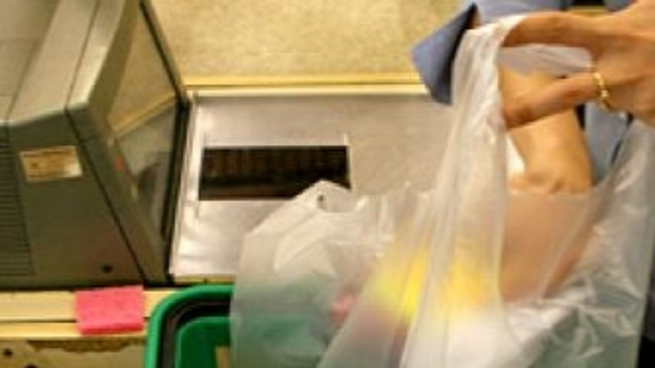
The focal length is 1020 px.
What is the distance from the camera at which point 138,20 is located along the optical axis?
3.74 feet

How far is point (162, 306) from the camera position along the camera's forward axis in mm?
929

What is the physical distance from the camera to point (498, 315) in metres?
0.71

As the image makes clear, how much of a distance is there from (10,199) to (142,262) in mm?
144

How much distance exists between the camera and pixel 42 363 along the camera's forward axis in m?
1.00

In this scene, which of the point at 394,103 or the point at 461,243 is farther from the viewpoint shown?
the point at 394,103

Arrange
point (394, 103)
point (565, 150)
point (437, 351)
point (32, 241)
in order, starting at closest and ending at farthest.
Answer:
point (437, 351), point (565, 150), point (32, 241), point (394, 103)

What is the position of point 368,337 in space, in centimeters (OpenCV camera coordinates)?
(3, 12, 76)

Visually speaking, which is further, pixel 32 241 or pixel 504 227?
pixel 32 241

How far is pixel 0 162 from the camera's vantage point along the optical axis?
3.06 feet

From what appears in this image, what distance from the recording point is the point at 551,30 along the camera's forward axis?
0.67m

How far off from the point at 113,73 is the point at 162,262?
197 millimetres

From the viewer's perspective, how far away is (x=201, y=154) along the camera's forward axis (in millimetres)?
1236

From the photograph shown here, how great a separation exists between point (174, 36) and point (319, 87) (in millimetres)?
380

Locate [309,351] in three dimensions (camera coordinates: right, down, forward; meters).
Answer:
(-0.01, 0.14, 0.84)

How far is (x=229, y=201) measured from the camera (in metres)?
1.16

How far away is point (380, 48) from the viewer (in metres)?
1.60

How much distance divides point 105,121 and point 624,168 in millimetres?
469

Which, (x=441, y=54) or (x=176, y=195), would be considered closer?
(x=441, y=54)

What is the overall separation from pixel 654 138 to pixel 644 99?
7 centimetres

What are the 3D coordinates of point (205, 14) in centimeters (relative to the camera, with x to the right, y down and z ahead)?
(-21, -28, 171)

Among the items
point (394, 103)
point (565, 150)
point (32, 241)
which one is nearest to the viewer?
point (565, 150)

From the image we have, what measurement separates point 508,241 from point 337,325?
0.52ft
